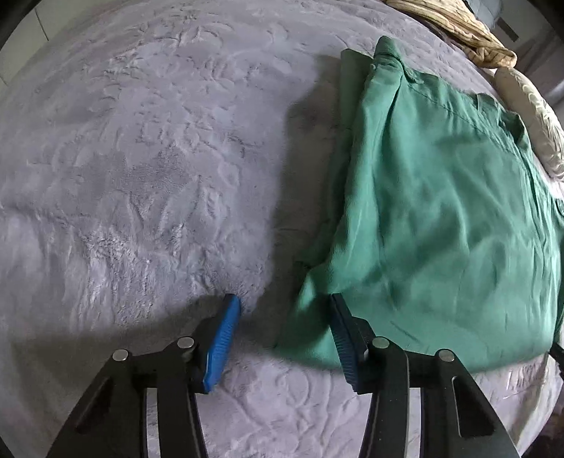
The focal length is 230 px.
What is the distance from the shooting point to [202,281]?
0.382 feet

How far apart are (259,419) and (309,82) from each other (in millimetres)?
245

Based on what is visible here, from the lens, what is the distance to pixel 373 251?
12.7 cm

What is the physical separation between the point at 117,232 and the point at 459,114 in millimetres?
323

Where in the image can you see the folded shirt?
[446, 209]

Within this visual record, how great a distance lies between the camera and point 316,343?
0.109 m

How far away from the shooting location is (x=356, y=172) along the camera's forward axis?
12.0cm

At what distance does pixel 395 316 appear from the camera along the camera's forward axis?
122 mm

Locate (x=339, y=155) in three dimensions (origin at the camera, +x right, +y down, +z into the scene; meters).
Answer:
(0.037, -0.047, 0.138)

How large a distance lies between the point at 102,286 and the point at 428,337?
21.6 centimetres

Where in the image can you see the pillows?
(465, 27)

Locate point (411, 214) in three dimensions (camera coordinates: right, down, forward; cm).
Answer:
(8.7, -1.0, 13.5)

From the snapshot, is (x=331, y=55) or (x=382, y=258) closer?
(x=382, y=258)

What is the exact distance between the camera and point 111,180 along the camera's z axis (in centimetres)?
12.0

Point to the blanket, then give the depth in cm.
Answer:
(151, 154), 12.8 cm

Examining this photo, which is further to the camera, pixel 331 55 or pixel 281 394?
pixel 331 55

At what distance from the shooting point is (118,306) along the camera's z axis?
0.341ft

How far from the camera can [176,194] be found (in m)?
0.125

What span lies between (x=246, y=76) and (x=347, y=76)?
8.5 centimetres
